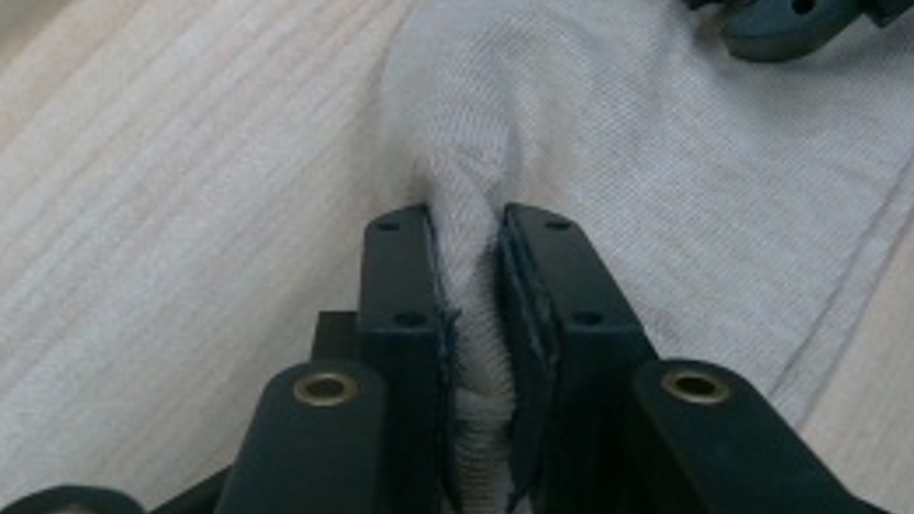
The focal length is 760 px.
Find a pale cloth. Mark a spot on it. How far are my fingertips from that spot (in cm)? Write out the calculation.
Where the fingertips would meet: pixel (481, 297), depth ≈ 11.2 cm
Pale cloth: pixel (737, 169), depth ≈ 12.1 cm
Ahead = object depth - fingertip depth = 12.1 - 11.2 = 0.9 cm
Right of the fingertips ≈ 4.2 cm
Down from the fingertips ≈ -2.0 cm
Straight-line distance = sqrt(ahead^2 + right^2 + down^2) = sqrt(0.9^2 + 4.2^2 + (-2.0)^2) = 4.7 cm
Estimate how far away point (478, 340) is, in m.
0.09
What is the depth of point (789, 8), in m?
0.12
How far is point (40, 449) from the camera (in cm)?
10.2
